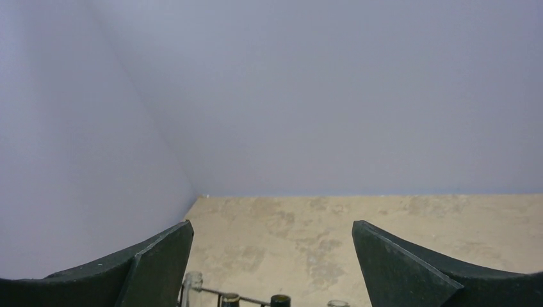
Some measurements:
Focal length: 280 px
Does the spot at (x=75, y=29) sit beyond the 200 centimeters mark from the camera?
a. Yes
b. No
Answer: b
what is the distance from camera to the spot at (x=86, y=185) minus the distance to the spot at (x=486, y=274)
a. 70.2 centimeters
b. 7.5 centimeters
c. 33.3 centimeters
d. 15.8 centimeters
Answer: a
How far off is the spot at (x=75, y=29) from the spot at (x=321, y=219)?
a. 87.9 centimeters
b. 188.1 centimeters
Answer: a
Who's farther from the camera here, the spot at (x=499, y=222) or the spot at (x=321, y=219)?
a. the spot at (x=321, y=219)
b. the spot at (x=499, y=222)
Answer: a
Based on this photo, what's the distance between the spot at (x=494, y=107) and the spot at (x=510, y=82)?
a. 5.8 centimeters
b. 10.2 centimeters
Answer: a
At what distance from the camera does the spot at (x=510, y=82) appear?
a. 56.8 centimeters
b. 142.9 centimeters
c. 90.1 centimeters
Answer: a
